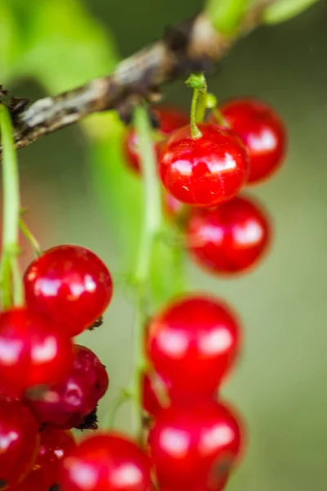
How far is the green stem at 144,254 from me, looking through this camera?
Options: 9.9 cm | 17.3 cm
9.9 cm
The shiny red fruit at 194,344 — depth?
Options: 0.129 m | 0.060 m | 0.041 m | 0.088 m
0.088 m
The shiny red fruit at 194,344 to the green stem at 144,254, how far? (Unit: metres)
0.015 m.
